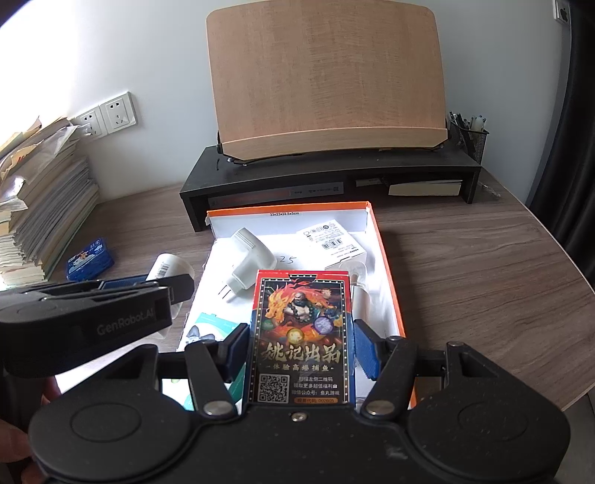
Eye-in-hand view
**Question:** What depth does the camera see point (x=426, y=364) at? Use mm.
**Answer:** around 85 mm

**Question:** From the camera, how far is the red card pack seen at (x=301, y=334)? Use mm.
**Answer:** around 134 mm

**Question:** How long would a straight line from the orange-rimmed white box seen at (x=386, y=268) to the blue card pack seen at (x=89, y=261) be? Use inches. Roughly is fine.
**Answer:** around 17 in

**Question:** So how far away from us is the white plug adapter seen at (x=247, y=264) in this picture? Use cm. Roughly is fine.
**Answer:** around 31 cm

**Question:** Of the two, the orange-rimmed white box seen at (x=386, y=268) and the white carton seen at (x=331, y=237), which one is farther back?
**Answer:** the white carton

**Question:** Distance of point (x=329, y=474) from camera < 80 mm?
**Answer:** yep

